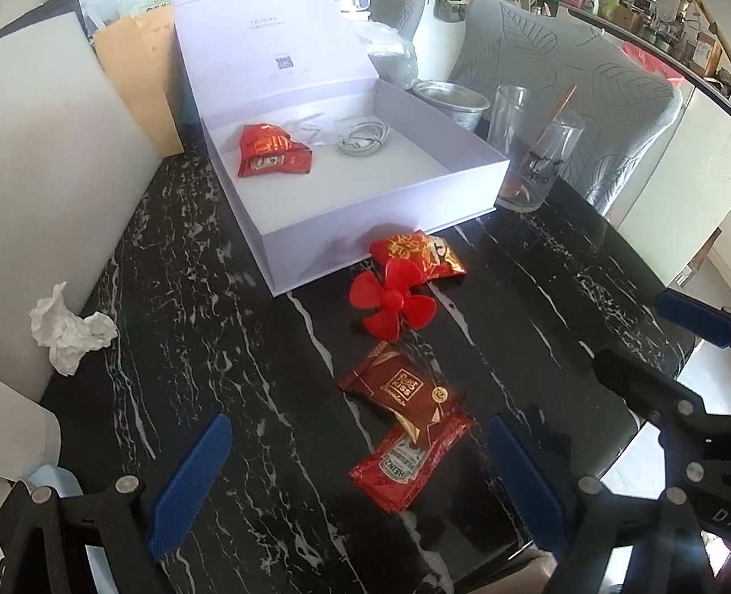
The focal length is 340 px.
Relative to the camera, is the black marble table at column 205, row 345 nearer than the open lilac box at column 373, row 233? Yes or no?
Yes

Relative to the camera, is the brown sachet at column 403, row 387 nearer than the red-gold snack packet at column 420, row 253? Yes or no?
Yes

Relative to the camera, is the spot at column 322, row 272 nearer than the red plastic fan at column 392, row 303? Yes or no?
No

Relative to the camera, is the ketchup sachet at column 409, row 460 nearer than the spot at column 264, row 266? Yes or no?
Yes

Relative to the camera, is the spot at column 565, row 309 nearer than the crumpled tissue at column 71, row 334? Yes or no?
No

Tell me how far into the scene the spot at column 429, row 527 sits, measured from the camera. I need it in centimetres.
Roughly 15.9 centimetres.

